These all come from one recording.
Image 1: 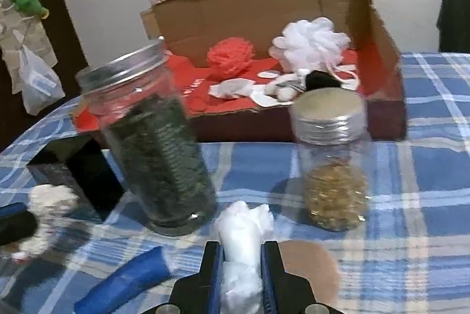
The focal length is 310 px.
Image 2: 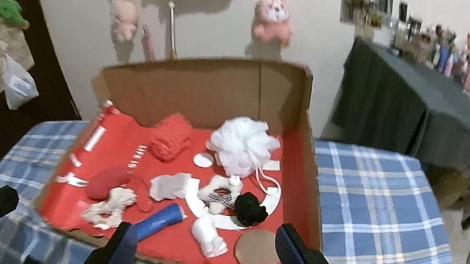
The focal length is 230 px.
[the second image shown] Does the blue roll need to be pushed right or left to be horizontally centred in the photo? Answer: right
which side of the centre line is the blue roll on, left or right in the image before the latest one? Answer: left
